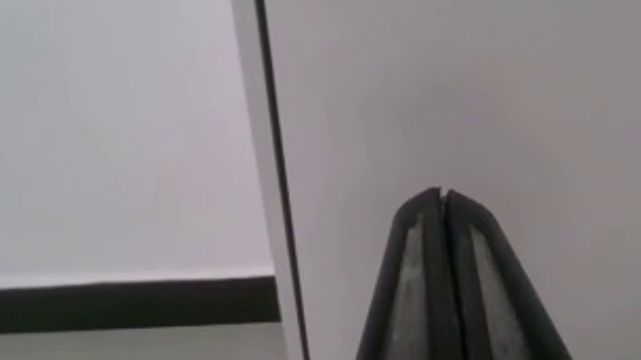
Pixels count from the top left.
Depth estimate for the spot at pixel x=352, y=132, please. Use millimetres. A rough figure will do. Return JSON.
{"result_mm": 280}
Quick one: depth of the spot at pixel x=378, y=53 in millimetres? A rough figure will do. Return JSON.
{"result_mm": 258}
How much distance separates the camera from the spot at pixel x=579, y=164 in millimetres? A rough figure will do. Return JSON.
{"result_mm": 289}
Compute the norm of the vector from the spot at pixel x=34, y=258 to the spot at pixel x=579, y=164. Use millimetres. A rough figure will do. Return JSON.
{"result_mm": 554}
The spot at pixel x=112, y=151 is how far from the camera in millimetres? A rough figure will do. Return JSON.
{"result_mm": 609}
How far do you reckon the spot at pixel x=352, y=132 is from the spot at pixel x=334, y=187 in millimetres? A rough figure will do. Return JSON.
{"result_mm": 28}
What distance is there between the spot at pixel x=281, y=164 and the spot at pixel x=378, y=53 in millimetres? A rough figure will do. Return JSON.
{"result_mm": 63}
